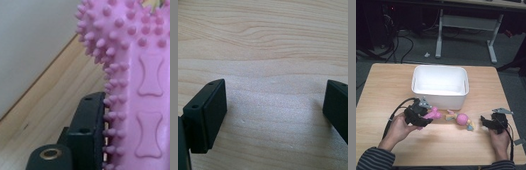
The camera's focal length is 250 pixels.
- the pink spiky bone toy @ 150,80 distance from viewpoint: 0.086 metres
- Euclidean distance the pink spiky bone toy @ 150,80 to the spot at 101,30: 0.026 metres
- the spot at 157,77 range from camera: 0.086 metres
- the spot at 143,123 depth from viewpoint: 0.083 metres
